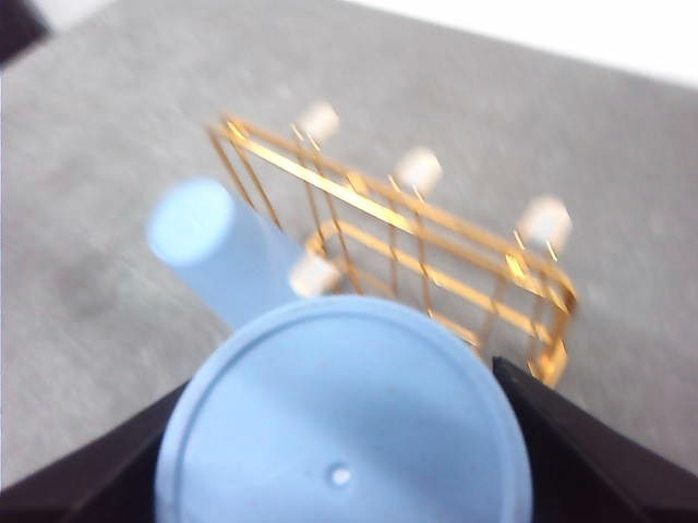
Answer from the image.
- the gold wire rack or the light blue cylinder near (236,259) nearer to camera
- the light blue cylinder
